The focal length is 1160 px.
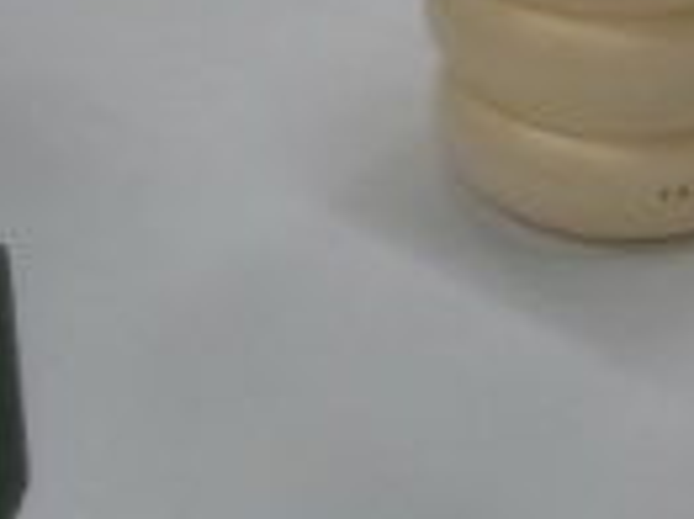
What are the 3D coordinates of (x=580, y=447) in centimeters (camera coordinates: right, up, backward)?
(5.0, -4.0, -25.0)

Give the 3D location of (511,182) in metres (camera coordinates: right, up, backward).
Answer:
(0.042, 0.020, -0.292)

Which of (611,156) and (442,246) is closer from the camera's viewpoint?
(611,156)

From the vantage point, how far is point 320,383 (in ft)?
0.894

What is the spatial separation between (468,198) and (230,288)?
0.232ft

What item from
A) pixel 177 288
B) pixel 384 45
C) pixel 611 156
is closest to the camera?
pixel 611 156

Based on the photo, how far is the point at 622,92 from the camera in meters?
0.260

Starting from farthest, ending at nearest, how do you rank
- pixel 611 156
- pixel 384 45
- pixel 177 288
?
pixel 384 45
pixel 177 288
pixel 611 156

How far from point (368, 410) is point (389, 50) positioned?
157 millimetres

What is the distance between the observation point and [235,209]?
0.326 metres

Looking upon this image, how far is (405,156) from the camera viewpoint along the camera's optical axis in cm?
33.6

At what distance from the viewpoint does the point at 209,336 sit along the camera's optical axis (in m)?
0.288

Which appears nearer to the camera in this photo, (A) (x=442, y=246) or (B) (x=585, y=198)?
(B) (x=585, y=198)

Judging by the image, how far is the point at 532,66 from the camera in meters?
0.267

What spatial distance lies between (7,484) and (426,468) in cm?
16.6

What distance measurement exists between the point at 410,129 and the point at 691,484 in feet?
0.482

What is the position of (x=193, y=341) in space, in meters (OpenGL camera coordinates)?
(-0.038, -0.020, -0.288)

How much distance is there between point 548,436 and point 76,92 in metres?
0.211

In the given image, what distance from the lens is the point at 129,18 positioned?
1.376 feet

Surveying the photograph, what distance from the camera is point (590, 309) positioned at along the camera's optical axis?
0.920ft

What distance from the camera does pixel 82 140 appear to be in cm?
36.2

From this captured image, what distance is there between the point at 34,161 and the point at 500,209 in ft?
0.479

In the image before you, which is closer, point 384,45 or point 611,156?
point 611,156
